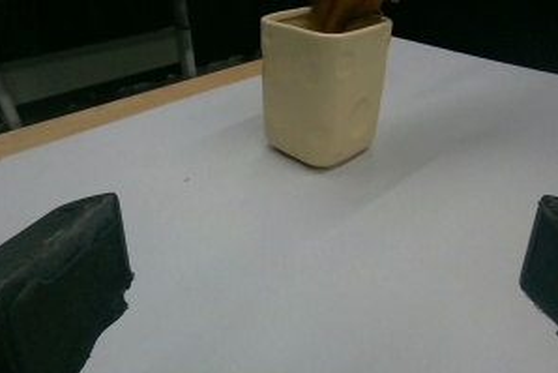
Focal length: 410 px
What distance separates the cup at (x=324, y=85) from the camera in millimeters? 297 millimetres
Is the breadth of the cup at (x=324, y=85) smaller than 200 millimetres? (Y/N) Y
